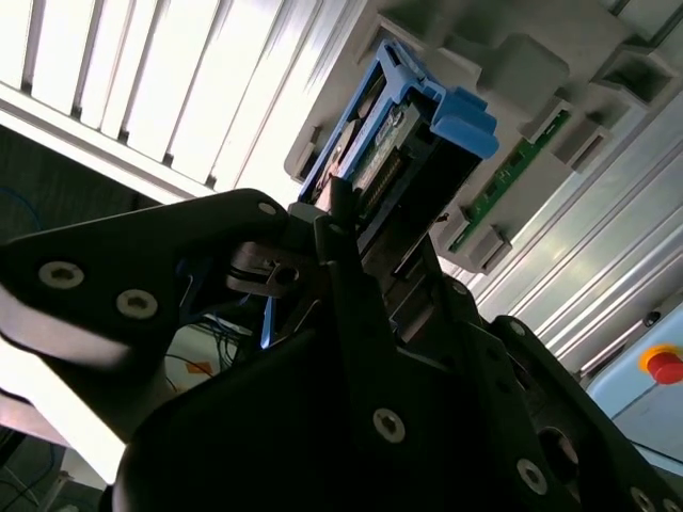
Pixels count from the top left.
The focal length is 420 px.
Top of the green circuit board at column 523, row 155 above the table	29 millimeters
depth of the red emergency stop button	379 millimeters
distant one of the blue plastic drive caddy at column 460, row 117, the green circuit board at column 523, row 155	the green circuit board
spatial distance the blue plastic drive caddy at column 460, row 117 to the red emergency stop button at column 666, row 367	397 millimeters
